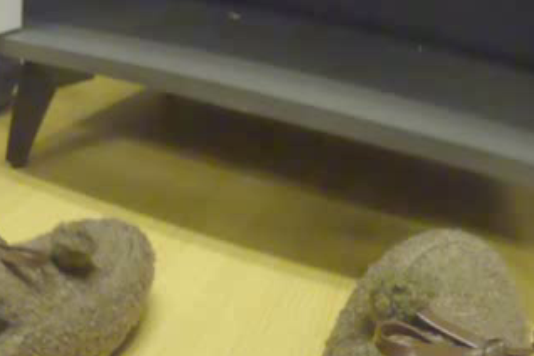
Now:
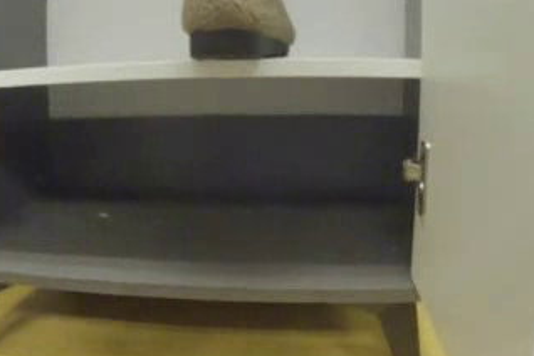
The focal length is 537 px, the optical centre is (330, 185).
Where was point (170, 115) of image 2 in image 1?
out of view
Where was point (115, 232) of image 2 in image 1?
[251, 40]
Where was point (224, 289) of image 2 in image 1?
[416, 137]
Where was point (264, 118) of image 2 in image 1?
out of view
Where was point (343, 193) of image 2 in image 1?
out of view
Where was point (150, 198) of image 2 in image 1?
[299, 19]
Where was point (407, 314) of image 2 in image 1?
out of view
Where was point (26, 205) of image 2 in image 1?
out of view
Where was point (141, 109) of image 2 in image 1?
out of view
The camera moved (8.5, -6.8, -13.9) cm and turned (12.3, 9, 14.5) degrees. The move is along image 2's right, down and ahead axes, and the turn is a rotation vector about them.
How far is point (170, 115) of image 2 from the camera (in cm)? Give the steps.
Same point in image 1: out of view, so can't triangulate
Depth ≈ 64.3 cm
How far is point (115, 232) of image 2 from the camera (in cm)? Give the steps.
Same point in image 1: (251, 40)
Lens distortion: too large to triangulate
Depth ≈ 51.5 cm
